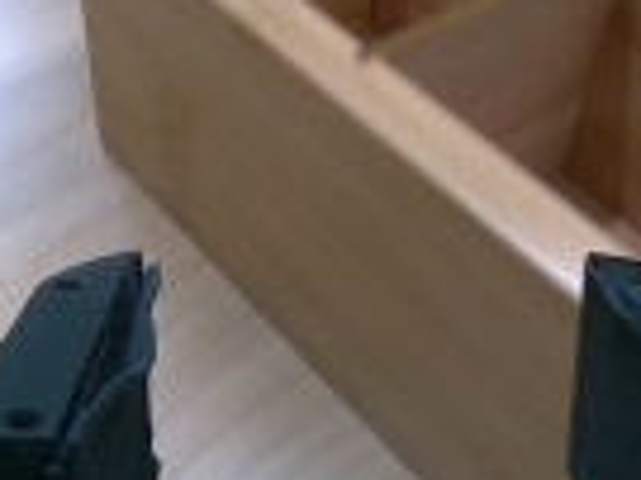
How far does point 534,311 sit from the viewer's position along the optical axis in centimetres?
14.8

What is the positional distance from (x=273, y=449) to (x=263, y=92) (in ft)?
0.234

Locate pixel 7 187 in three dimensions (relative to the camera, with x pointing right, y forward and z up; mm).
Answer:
(-77, 249, 13)

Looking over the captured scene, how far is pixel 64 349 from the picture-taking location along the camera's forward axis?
0.268 feet

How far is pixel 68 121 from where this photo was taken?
0.266 meters

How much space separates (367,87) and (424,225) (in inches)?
0.95

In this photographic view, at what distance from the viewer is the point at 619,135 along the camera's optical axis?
22.8 centimetres

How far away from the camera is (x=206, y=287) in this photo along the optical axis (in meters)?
0.231

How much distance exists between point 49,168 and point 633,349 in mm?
192

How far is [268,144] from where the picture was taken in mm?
188

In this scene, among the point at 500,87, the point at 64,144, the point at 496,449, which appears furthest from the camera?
the point at 64,144

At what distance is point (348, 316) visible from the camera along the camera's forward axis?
19.3cm

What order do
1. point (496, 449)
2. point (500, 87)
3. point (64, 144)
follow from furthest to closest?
1. point (64, 144)
2. point (500, 87)
3. point (496, 449)

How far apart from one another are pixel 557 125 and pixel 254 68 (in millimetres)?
82

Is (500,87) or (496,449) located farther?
(500,87)

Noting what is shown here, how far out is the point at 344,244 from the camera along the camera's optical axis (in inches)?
7.17

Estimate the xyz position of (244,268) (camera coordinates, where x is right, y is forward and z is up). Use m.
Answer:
(-0.017, 0.222, -0.006)

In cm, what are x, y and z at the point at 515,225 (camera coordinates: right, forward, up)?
(2.7, 14.7, 0.2)

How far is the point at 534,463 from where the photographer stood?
166 millimetres
